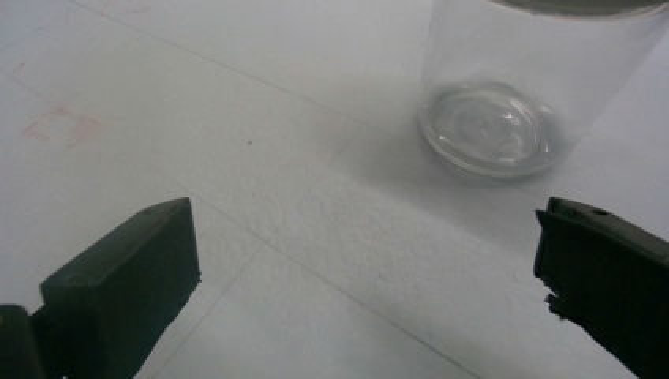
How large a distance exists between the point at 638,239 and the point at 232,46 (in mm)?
271

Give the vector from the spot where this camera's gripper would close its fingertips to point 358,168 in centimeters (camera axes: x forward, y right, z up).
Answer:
(8.2, 0.5, 1.8)

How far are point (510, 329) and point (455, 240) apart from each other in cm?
4.4

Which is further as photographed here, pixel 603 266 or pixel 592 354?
pixel 592 354

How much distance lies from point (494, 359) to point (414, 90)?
161 mm

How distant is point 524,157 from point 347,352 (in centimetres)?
14.1

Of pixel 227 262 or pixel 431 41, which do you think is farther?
pixel 431 41

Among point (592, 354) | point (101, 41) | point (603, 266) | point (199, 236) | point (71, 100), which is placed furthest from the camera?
point (101, 41)

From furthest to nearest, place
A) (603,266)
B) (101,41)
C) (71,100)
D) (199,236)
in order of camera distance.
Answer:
(101,41), (71,100), (199,236), (603,266)

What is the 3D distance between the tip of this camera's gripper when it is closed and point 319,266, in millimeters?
62

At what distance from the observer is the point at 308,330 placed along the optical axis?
5.85 inches

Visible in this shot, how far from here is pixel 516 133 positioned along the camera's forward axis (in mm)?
201

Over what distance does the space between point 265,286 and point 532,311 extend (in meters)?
0.119

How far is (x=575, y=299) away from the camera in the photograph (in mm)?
78

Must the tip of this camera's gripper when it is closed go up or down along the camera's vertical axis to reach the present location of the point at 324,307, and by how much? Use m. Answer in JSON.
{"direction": "down", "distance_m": 0.046}

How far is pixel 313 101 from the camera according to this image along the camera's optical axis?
0.226m

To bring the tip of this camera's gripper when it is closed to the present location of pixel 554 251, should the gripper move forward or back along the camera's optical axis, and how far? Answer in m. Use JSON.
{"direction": "back", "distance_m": 0.030}

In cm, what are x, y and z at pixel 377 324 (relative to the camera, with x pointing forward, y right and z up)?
(14.9, 1.9, -5.9)

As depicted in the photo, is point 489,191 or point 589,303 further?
point 489,191

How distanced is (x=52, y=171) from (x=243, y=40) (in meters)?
0.159

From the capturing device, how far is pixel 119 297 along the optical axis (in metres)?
0.061

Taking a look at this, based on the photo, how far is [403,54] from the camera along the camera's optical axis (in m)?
0.248

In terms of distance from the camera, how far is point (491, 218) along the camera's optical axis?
0.568 ft

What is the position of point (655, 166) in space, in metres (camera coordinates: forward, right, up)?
(0.184, 0.174, 0.012)

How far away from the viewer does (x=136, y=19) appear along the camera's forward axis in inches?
11.65

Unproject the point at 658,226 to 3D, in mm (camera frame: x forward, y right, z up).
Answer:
(166, 158, -18)

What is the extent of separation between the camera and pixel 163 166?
0.203m
